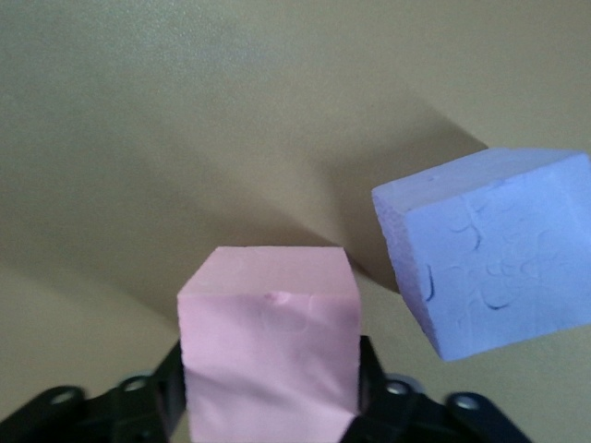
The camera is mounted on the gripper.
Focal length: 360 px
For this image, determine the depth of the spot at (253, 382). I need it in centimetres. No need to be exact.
Roughly 13 cm from the viewpoint.
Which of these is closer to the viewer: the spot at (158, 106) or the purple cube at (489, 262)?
That would be the purple cube at (489, 262).
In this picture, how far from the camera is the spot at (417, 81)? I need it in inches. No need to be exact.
Roughly 6 in from the viewpoint.
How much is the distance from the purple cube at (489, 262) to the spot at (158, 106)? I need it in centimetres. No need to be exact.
The distance is about 15 cm.
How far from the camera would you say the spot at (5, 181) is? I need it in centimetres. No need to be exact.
Somewhere near 17 cm.
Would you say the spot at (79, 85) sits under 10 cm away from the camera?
nope
